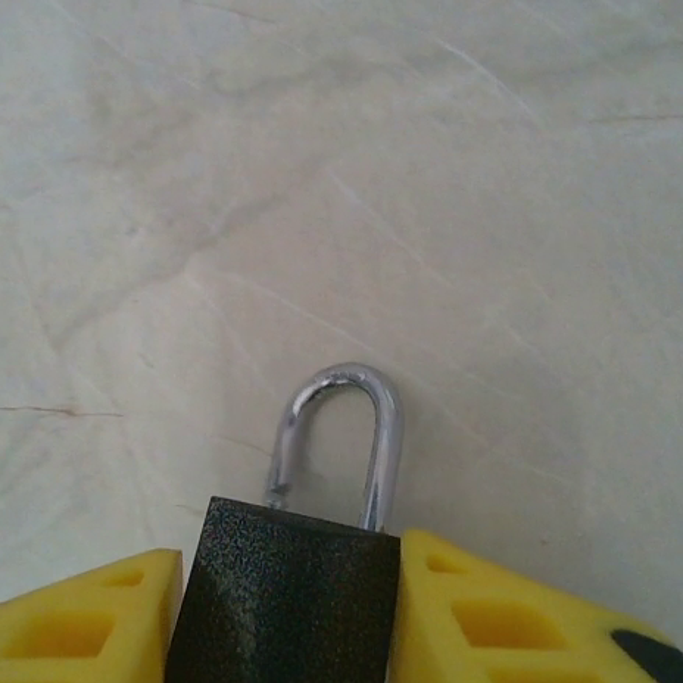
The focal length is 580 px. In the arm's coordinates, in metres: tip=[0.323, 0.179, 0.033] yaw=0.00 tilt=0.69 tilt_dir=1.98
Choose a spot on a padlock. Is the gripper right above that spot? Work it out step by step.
Padlock: pixel (286, 596)
Going straight down, the gripper lands at: (279, 573)
Error right in the image ≈ 0.004 m
Error up in the image ≈ -0.001 m
Image right, in the arm's axes = (cos(yaw), sin(yaw)) = (cos(0.00), sin(0.00)) = (1.000, 0.000)
Image up, in the arm's axes = (-sin(yaw), cos(yaw)) = (0.000, 1.000)
Move = error right × image right + error up × image up = 0.004 × (1.000, 0.000) + (-0.001) × (0.000, 1.000) = (0.004, -0.001) m
New position = tip + move = (0.323, 0.179) + (0.004, -0.001) = (0.327, 0.178) m
Length of the move = √(0.004² + (-0.001)²) = 0.004 m
Lined up (within 0.02 m)? 0.004 < 0.02, so yes
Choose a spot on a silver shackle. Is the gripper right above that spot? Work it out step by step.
Silver shackle: pixel (386, 433)
Going straight down, the gripper lands at: (279, 573)
Error right in the image ≈ 0.016 m
Error up in the image ≈ 0.022 m
Image right, in the arm's axes = (cos(yaw), sin(yaw)) = (cos(0.00), sin(0.00)) = (1.000, 0.000)
Image up, in the arm's axes = (-sin(yaw), cos(yaw)) = (0.000, 1.000)
Move = error right × image right + error up × image up = 0.016 × (1.000, 0.000) + 0.022 × (0.000, 1.000) = (0.016, 0.022) m
New position = tip + move = (0.323, 0.179) + (0.016, 0.022) = (0.339, 0.201) m
Length of the move = √(0.016² + 0.022²) = 0.027 m
Lined up (within 0.02 m)? 0.027 ≥ 0.02, so no
